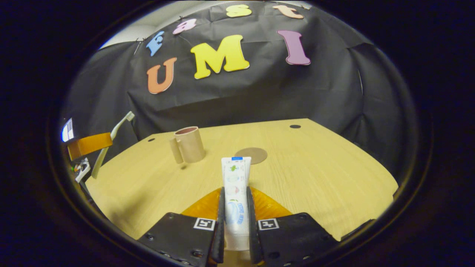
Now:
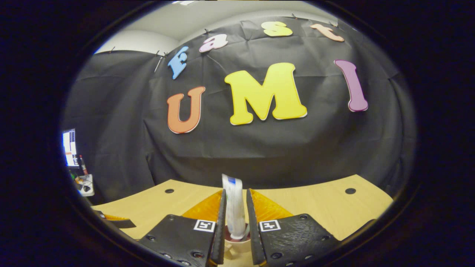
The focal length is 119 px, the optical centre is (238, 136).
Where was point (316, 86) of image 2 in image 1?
[259, 48]
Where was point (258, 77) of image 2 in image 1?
[215, 46]
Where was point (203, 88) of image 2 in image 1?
[175, 58]
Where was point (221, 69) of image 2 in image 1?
[189, 44]
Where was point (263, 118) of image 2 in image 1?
[217, 71]
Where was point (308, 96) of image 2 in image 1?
[252, 55]
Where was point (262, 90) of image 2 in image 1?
[217, 53]
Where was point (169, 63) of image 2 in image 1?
[147, 45]
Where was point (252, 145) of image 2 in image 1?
[209, 91]
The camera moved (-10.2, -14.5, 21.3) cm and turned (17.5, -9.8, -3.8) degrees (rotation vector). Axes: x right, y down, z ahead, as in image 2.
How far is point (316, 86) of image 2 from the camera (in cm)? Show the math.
Match in image 1: (259, 48)
Lens distortion: too large to triangulate
Depth by eye ≈ 40.3 cm
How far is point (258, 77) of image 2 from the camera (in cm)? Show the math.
Match in image 1: (215, 46)
Lens distortion: too large to triangulate
Depth by eye ≈ 51.2 cm
